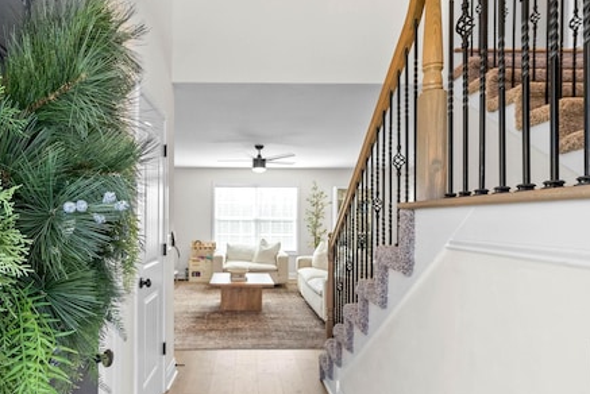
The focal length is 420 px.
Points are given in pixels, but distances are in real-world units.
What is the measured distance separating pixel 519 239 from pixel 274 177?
800 centimetres

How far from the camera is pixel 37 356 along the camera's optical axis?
42cm

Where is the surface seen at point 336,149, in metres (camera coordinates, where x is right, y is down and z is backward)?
(0.61, -0.72, -6.51)

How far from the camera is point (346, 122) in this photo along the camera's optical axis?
4.74m

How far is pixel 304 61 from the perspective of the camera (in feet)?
11.3

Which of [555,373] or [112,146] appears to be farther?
[555,373]

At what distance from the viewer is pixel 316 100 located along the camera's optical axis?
389cm

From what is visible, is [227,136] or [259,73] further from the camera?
[227,136]

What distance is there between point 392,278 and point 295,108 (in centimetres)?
260

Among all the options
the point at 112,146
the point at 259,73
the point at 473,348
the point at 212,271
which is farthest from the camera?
the point at 212,271

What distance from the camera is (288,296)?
6912mm

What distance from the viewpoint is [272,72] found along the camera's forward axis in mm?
3418

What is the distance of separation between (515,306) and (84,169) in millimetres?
1072

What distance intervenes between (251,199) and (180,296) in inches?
121

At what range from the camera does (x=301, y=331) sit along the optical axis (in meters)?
4.78

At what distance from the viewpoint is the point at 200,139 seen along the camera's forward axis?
5695mm

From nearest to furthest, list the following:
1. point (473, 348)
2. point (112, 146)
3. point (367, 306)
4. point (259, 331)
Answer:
point (112, 146)
point (473, 348)
point (367, 306)
point (259, 331)

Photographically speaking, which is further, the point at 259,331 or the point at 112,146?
the point at 259,331

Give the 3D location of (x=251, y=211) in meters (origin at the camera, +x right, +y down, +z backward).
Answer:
(-0.98, 0.32, -9.05)

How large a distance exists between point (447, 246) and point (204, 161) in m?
6.76

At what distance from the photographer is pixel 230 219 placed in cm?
896

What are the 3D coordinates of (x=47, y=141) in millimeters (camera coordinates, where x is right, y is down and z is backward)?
(-311, -71, -494)

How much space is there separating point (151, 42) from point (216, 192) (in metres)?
6.60
